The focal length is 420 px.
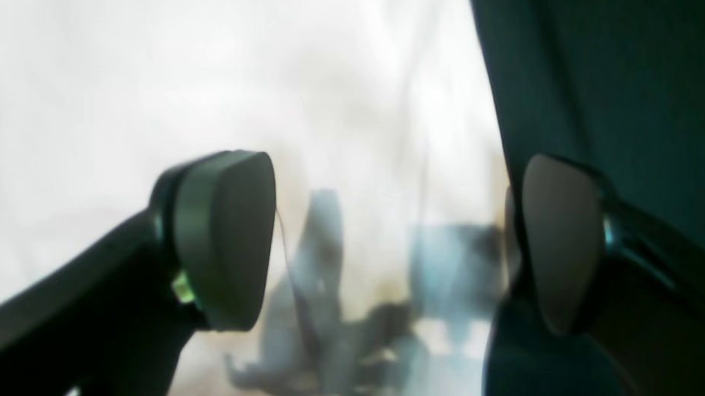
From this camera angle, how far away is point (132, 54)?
0.190 metres

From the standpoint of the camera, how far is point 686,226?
0.164 metres

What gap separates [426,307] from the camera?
0.592ft

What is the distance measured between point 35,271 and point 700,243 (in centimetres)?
29.9

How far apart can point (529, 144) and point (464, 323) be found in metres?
0.083

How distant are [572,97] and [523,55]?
0.089ft

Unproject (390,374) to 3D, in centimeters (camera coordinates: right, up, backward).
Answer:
(1.8, -8.1, -18.5)

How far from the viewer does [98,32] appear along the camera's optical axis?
192 mm

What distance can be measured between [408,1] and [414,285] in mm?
120

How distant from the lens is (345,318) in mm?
186

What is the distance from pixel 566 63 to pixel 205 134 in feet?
0.514

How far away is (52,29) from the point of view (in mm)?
194

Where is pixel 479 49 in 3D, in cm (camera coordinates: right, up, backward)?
(5.3, 6.2, -17.0)

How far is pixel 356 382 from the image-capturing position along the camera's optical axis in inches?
7.37

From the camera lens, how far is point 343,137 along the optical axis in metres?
0.180

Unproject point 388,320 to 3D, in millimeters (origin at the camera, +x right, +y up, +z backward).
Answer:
(17, -55, -183)

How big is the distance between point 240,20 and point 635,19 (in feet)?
0.539

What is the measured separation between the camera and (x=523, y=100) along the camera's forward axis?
6.68 inches
